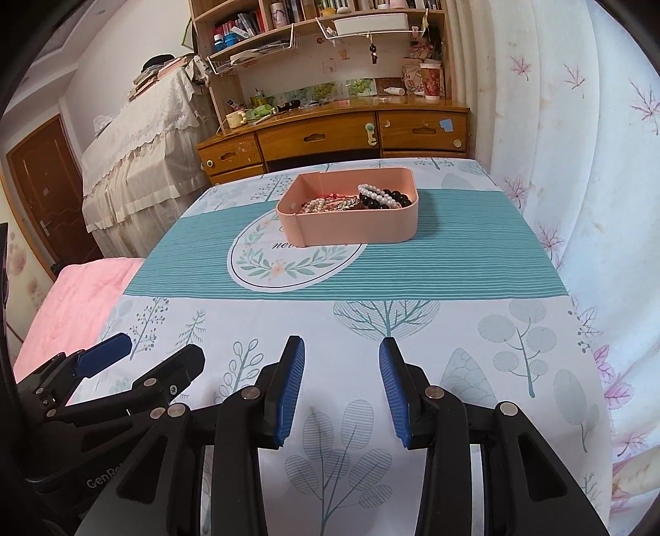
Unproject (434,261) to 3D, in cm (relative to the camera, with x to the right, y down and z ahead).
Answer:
(10.4, -2.5, 26.6)

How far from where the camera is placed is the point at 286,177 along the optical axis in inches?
20.15

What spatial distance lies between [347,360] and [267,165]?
3.418 ft

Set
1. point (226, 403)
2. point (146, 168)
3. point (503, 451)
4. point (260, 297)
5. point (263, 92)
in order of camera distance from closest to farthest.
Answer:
point (503, 451) < point (226, 403) < point (260, 297) < point (146, 168) < point (263, 92)

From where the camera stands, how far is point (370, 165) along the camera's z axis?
1.582 ft

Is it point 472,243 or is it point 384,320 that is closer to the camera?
point 384,320

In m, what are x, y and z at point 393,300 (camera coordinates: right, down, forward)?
(0.051, 0.016, 0.240)

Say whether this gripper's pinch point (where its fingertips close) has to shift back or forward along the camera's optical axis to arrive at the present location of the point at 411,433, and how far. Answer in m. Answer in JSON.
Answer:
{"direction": "back", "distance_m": 0.066}

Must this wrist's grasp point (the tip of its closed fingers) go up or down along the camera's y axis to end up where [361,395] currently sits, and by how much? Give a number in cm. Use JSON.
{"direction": "down", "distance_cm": 5.0}

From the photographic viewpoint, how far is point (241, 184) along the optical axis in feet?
1.78

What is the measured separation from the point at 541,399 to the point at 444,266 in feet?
0.56

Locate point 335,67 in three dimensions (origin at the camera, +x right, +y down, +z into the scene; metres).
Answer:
(-0.029, -1.205, 1.023)

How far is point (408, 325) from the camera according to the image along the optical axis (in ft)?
0.71

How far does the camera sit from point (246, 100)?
1.17m

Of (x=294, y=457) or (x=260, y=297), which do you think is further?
(x=260, y=297)

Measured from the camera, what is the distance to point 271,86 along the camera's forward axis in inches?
44.56

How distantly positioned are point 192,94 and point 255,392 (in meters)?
1.49

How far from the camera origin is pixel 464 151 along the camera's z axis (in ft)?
2.62

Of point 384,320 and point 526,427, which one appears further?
point 384,320

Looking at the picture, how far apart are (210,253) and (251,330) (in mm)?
186

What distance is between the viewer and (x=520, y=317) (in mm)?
197

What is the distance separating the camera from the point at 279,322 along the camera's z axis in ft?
0.80

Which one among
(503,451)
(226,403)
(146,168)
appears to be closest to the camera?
(503,451)

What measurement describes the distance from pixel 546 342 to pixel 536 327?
1.9 centimetres

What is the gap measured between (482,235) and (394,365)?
10.44 inches

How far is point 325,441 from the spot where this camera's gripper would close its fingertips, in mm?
86

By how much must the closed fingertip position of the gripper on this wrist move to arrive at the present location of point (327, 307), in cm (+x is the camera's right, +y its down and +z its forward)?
(-1.4, -1.3, 11.9)
